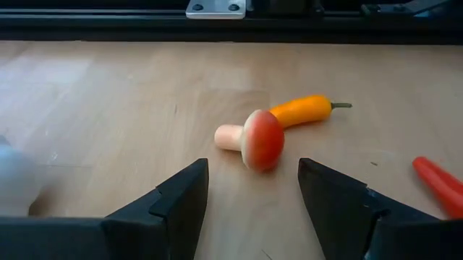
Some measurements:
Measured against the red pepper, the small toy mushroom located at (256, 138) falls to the left in the image.
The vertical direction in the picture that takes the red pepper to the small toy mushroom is up.
